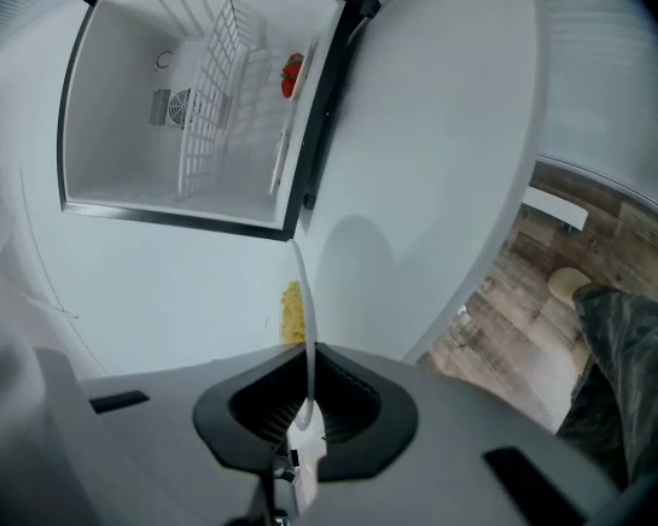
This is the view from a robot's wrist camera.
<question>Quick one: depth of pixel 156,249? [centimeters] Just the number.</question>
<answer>52.2</answer>
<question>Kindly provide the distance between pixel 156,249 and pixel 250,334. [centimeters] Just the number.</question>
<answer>62.2</answer>
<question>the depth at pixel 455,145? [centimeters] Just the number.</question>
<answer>9.1</answer>
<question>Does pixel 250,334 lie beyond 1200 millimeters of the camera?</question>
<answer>No</answer>
